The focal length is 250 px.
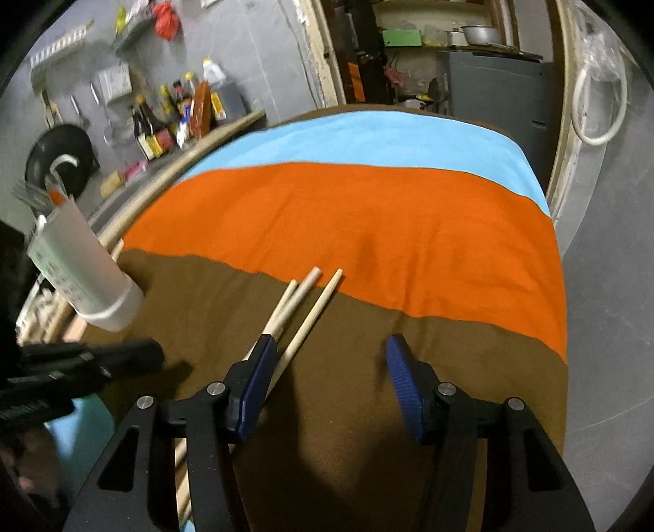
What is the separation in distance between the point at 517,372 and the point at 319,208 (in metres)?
0.19

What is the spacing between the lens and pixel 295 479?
0.281ft

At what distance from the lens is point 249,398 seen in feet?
0.25

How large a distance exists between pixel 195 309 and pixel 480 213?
9.11 inches

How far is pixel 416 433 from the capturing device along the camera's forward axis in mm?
65

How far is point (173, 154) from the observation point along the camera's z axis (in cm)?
63.0

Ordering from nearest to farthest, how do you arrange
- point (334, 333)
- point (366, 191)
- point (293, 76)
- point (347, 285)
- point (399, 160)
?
point (334, 333)
point (347, 285)
point (366, 191)
point (399, 160)
point (293, 76)

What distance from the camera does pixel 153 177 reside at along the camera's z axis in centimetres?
50.9

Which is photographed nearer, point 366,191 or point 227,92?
point 366,191

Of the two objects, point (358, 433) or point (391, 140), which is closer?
point (358, 433)

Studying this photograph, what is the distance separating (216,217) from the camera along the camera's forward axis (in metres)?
0.24

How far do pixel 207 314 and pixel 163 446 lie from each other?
115mm

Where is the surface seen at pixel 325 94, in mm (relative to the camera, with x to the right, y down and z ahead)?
(-11, -523, 590)

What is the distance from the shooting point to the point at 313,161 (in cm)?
26.4

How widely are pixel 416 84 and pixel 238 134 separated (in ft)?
4.71

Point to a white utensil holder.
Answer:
(82, 278)

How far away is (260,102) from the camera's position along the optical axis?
651mm

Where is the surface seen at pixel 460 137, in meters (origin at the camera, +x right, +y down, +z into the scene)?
(0.164, -0.172, 0.248)
